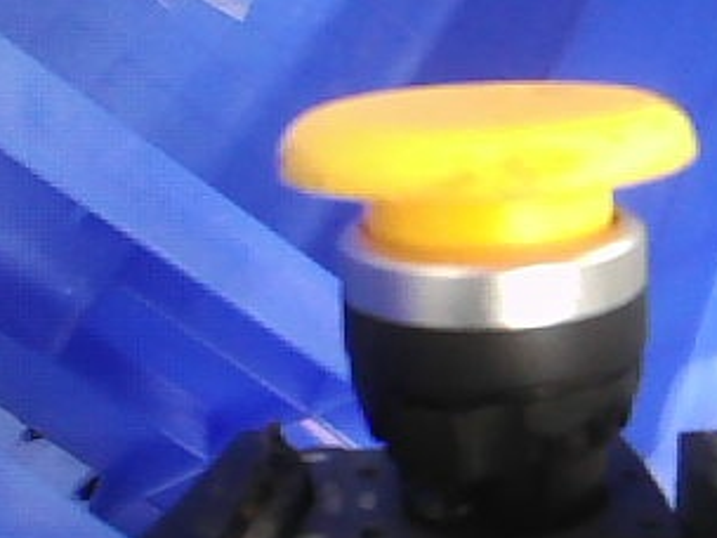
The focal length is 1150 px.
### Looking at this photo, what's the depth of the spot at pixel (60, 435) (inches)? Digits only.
11.9

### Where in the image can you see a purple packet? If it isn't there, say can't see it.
can't see it

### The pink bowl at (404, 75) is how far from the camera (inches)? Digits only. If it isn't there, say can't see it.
can't see it

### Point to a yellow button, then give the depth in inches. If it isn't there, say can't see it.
(487, 168), 3.6 in

